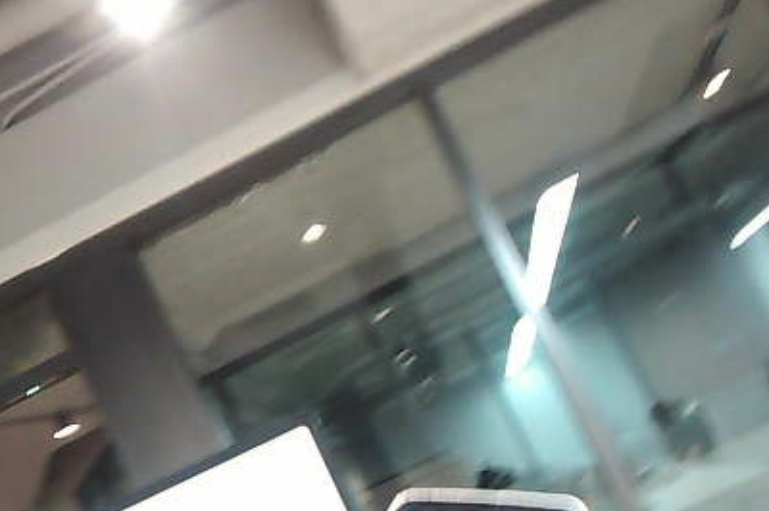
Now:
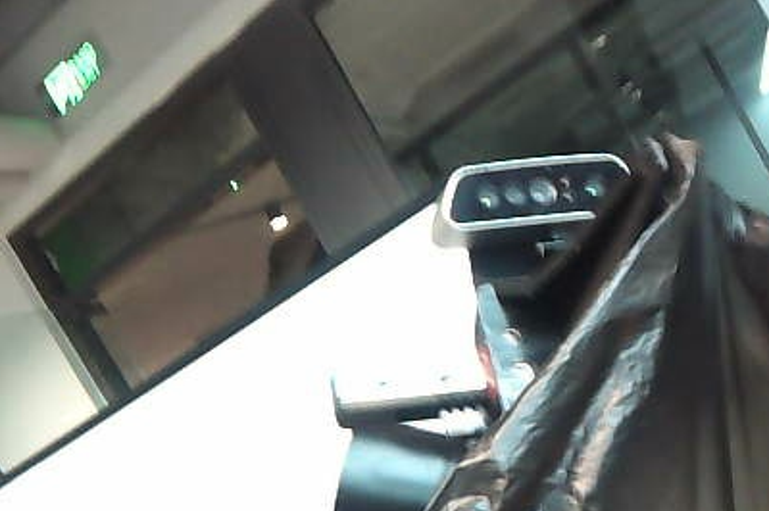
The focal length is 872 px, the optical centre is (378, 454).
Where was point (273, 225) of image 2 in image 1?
[59, 432]
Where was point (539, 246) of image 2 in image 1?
hidden
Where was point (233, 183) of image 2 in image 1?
[33, 390]
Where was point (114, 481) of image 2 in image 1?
out of view
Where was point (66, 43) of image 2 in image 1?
out of view
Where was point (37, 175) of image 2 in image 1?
out of view
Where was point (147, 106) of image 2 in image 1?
out of view
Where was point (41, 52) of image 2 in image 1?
out of view
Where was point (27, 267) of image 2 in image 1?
out of view
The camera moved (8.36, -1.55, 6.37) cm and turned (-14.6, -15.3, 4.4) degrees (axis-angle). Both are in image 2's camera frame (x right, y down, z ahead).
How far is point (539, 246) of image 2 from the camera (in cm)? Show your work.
Same point in image 1: hidden, so can't triangulate
Estimated depth ≈ 32.4 cm
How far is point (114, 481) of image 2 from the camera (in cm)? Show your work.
Same point in image 1: out of view, so can't triangulate
Estimated depth ≈ 120.1 cm
